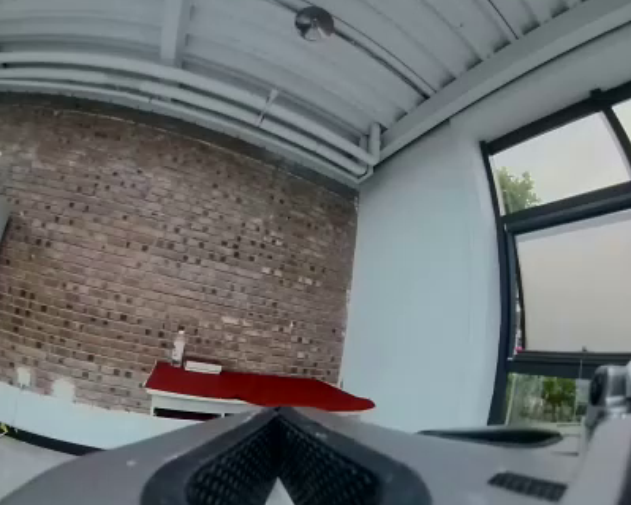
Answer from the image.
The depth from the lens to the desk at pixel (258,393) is 1.02 meters.
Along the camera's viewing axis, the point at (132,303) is 1.19 meters out.
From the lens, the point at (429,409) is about 1.20 meters away.
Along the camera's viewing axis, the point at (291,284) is 1.82 meters out.
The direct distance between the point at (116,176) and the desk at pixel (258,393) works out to 1.68 meters.
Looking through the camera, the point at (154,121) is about 1.54 meters away.
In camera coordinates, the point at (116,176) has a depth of 1.31 meters.
